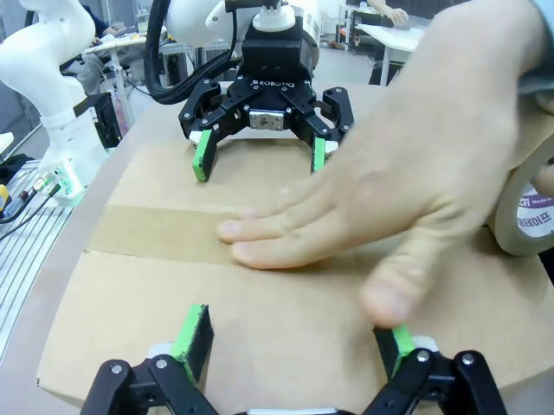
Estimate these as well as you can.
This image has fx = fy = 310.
1. Give the 3D distance separating pixel x=251, y=321 and pixel x=264, y=94. Roughly is fine. Answer in a sentence.
In the real scene, pixel x=251, y=321 and pixel x=264, y=94 are separated by 196mm, point to point.
2. I want to know how far pixel x=251, y=321 is from the camera. Roughly is fine. Answer in a sentence.
Pixel x=251, y=321 has a depth from the camera of 161mm.
3. How far back from the lens is pixel x=264, y=94? Roughly is fine. Answer in a sentence.
Pixel x=264, y=94 lies at roughly 266mm from the camera.
4. How far into the scene is pixel x=111, y=312, counting from the camera? Roughly is fine. Answer in a sentence.
From the viewpoint of this photo, pixel x=111, y=312 is 160mm away.
5. Is it pixel x=286, y=175 or pixel x=67, y=20 that's farther from the camera? Answer in a sentence.
Between pixel x=286, y=175 and pixel x=67, y=20, the one lying at greater depth is pixel x=67, y=20.
